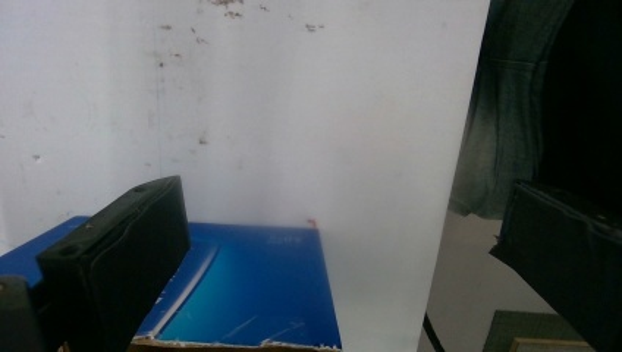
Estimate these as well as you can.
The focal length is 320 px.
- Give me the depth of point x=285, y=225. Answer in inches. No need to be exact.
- about 13 in
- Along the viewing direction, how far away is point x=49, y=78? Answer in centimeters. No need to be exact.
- about 28 cm
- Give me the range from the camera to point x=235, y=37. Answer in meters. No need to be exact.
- about 0.28 m
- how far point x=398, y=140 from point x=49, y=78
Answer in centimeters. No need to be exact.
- about 33 cm
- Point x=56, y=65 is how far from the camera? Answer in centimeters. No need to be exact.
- about 28 cm
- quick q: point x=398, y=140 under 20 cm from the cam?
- no
